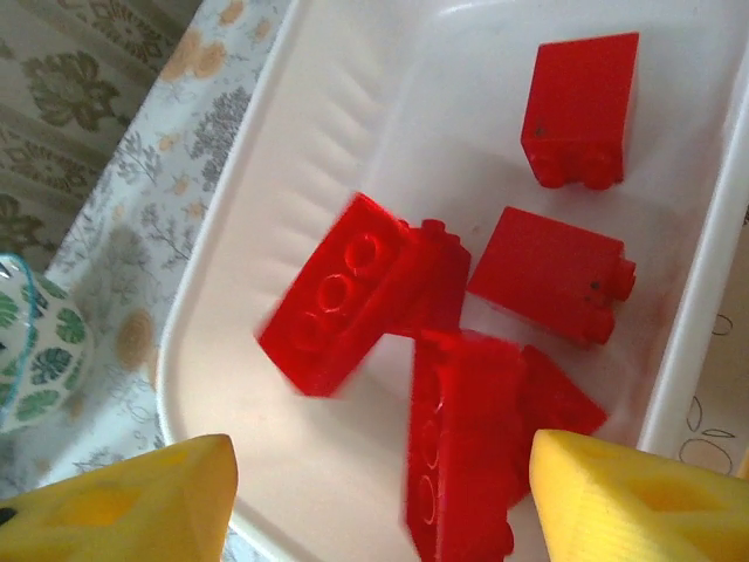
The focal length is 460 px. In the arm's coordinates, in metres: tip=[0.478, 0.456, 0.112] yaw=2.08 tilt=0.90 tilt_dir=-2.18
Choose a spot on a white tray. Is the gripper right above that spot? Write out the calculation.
White tray: pixel (234, 386)
Spot straight below the gripper: (434, 452)
Gap right in the picture ≈ -0.096 m
Gap up in the picture ≈ 0.026 m
Picture right, in the arm's axes = (cos(yaw), sin(yaw)) = (cos(2.08), sin(2.08)) = (-0.487, 0.873)
Picture up, in the arm's axes = (-sin(yaw), cos(yaw)) = (-0.873, -0.487)
Move = gap right × picture right + gap up × picture up = -0.096 × (-0.487, 0.873) + 0.026 × (-0.873, -0.487) = (0.024, -0.096) m
Goal = tip + move = (0.478, 0.456) + (0.024, -0.096) = (0.502, 0.360) m
Distance to move = √(0.024² + (-0.096)²) = 0.099 m
Lined up (within 0.02 m)? 0.099 ≥ 0.02, so no
